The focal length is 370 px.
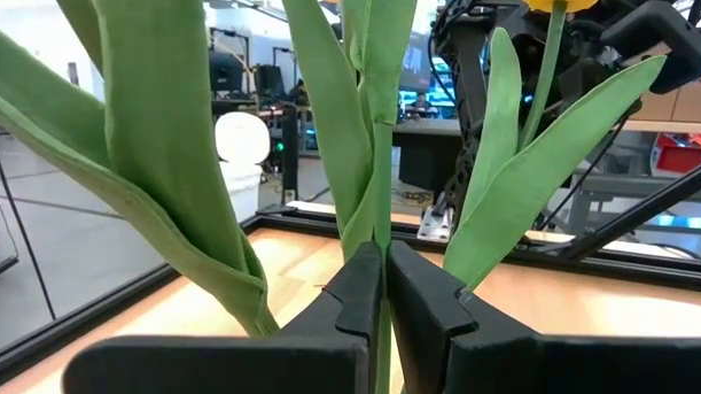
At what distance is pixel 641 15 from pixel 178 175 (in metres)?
0.30

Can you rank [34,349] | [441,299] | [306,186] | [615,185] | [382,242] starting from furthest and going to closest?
[306,186] > [615,185] > [34,349] > [382,242] > [441,299]

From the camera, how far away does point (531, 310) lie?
44.1cm

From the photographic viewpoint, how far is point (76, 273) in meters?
2.28

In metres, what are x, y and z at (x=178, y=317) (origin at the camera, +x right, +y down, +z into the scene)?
(-0.187, 0.131, 0.398)

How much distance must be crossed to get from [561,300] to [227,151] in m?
2.61

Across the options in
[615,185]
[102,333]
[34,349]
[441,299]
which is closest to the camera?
[441,299]

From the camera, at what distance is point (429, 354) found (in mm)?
67

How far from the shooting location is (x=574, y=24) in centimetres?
33.0

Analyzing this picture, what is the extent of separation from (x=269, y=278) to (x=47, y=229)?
3.38 meters

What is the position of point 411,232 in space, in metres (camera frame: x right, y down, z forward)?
(0.108, 0.063, 0.660)

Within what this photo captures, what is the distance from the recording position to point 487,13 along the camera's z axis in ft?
1.93

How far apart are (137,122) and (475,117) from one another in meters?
0.53

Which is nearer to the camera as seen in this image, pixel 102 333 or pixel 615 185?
pixel 102 333

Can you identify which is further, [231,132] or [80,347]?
[231,132]

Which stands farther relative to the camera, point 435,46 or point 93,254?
point 93,254

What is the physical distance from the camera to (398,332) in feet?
0.30

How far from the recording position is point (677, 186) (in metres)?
0.48

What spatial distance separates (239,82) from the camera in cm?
412.0

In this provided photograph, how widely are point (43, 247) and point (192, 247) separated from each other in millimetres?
3314

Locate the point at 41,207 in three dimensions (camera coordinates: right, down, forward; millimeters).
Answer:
(-2874, 96, 3402)

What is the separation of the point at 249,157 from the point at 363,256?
2.75 meters

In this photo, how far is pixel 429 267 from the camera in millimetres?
86
